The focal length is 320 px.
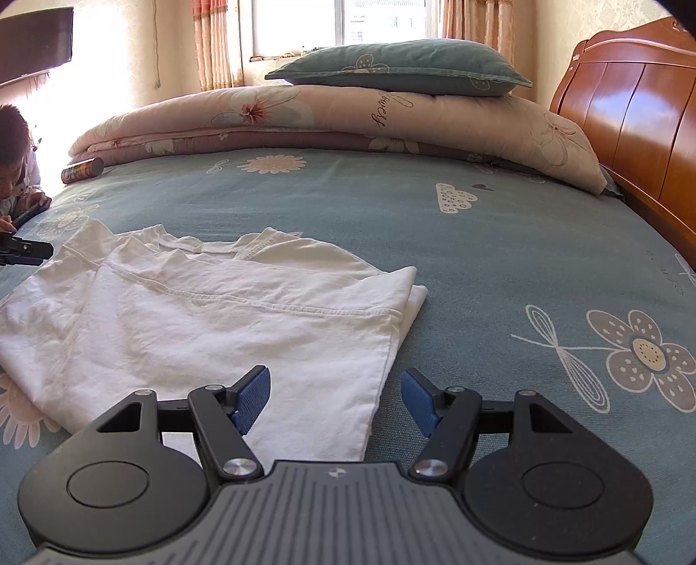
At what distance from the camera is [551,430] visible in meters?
0.068

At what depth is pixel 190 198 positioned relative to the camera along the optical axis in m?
0.496

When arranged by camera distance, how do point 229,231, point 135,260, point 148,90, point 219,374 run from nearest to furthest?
point 219,374
point 135,260
point 229,231
point 148,90

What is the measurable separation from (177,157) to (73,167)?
1.492 feet

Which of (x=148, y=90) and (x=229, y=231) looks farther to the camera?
(x=148, y=90)

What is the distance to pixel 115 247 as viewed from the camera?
0.367 metres

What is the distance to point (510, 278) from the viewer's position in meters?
0.299

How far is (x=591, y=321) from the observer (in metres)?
0.243

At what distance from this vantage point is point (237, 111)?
2.389ft

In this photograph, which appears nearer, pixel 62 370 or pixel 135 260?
pixel 62 370

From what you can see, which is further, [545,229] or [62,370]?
[545,229]

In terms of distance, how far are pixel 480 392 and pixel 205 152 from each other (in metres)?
0.952

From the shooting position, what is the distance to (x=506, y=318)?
0.828 ft

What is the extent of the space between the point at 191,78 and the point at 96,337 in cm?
278.4

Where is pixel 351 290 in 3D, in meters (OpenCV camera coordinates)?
(0.012, -0.007, 0.270)

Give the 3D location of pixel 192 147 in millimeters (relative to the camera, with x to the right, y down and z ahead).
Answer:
(-434, -458, 831)

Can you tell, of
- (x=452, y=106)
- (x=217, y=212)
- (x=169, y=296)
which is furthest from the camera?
(x=452, y=106)

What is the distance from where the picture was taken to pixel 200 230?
39.6 cm

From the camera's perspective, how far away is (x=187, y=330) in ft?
0.785

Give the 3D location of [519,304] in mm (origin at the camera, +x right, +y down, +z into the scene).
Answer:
(169, 6, 267)

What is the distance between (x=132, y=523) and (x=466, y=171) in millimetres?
711

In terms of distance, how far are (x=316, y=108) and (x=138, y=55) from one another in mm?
2124

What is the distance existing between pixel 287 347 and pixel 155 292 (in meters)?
0.164
